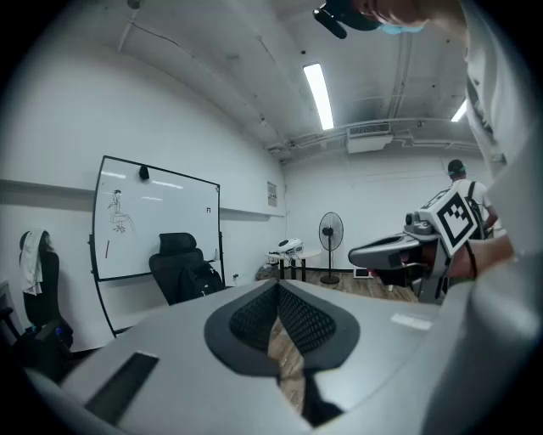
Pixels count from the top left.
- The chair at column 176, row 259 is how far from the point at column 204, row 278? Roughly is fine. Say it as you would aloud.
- Thirty centimetres
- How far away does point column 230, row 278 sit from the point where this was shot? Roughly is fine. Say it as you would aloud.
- One hundred eighty-six centimetres
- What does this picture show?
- It is a wide-angle view from a gripper in a white-walled room with a whiteboard, chairs, a standing fan and people, one of them close to the camera.
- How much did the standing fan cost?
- Can't tell from the photo.
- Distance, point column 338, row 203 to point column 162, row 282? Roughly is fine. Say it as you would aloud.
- Three hundred thirty-five centimetres
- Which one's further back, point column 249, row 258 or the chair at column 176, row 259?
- Point column 249, row 258
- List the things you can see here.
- There are gripper jaws, a whiteboard, black chairs, a standing fan, ceiling lights, a device with a black-and-white square marker, and people.
